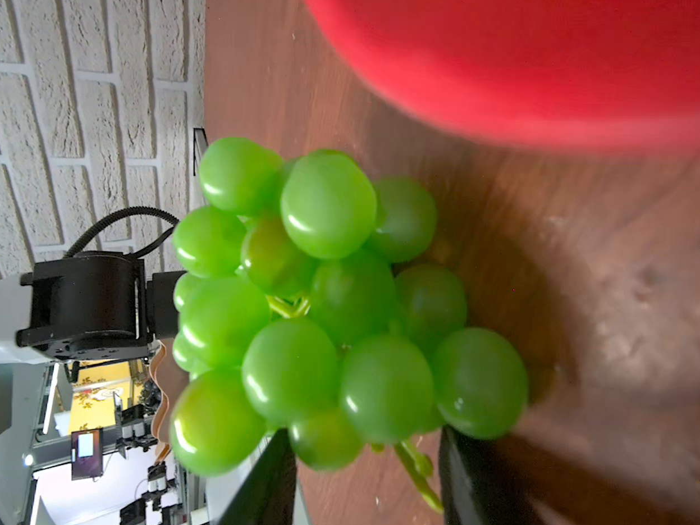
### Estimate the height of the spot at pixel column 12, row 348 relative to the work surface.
Its height is 16.7 cm.

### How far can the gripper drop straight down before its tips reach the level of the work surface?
The drop is 2.1 cm.

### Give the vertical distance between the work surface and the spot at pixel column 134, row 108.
It's 8.1 cm up.

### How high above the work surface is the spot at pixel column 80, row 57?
It's 14.0 cm up.

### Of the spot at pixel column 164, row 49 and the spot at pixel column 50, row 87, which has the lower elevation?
The spot at pixel column 164, row 49 is lower.

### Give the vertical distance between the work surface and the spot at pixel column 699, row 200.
It's 0.0 cm up.

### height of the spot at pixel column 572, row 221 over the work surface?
It's 0.0 cm up.

